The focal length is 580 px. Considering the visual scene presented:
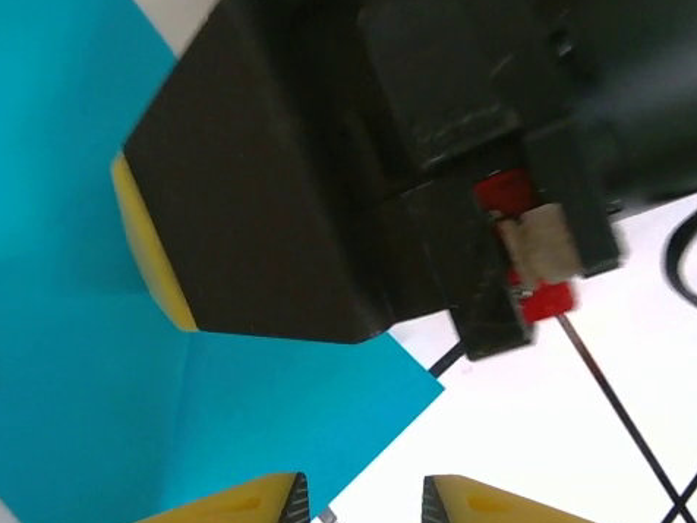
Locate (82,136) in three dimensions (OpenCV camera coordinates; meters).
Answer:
(-0.065, -0.030, 0.143)

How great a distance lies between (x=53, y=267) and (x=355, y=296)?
0.083m

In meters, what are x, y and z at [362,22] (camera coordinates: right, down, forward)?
(0.002, -0.027, 0.066)

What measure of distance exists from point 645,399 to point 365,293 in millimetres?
156

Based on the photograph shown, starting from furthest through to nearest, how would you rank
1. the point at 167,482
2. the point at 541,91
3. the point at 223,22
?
1. the point at 167,482
2. the point at 223,22
3. the point at 541,91

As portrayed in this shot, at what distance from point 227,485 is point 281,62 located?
104 millimetres

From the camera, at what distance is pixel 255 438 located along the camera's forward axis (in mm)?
148

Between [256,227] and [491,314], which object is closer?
[491,314]

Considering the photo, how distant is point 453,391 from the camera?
172mm

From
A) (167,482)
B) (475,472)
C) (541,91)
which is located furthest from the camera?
(475,472)

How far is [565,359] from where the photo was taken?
190 millimetres

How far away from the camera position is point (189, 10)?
0.158 metres

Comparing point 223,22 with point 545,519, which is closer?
point 545,519

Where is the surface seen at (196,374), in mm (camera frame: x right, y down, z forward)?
(-38, 28, 145)

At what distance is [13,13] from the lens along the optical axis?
14.1cm

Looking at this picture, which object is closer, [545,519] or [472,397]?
[545,519]

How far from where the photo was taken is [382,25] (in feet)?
0.215

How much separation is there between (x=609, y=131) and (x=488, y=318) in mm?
31

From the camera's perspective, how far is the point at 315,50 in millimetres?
96

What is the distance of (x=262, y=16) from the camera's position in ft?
0.302

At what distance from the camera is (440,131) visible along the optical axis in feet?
0.215

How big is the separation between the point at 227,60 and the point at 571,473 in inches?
6.49

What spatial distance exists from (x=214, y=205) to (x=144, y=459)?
0.241 ft
